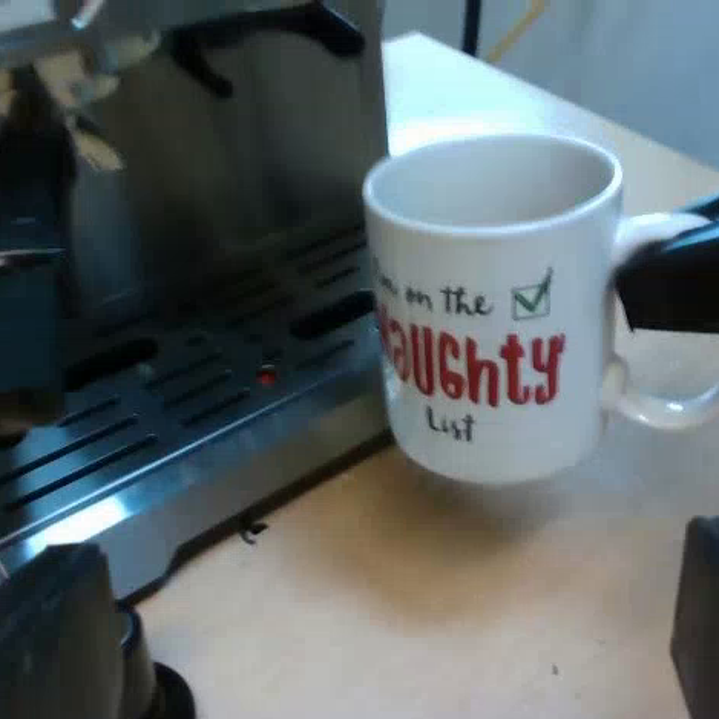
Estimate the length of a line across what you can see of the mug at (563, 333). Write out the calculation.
Actual size ≈ 11.1 cm
Opposite edges: (542, 135), (578, 460)
Size in pixels = √((578 - 542)² + (460 - 135)²) = 327 px
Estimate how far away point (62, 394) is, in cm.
22.0
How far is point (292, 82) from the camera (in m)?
0.462
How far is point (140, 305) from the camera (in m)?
0.457
